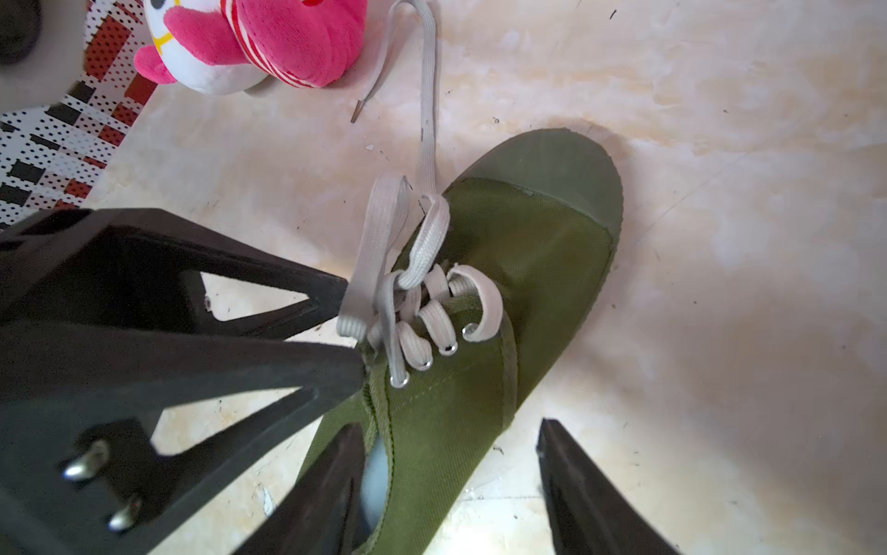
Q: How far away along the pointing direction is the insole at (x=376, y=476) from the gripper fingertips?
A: ~23 millimetres
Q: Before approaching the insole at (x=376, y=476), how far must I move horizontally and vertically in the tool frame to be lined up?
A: left 32 millimetres, down 49 millimetres
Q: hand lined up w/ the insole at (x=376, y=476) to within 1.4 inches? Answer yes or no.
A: no
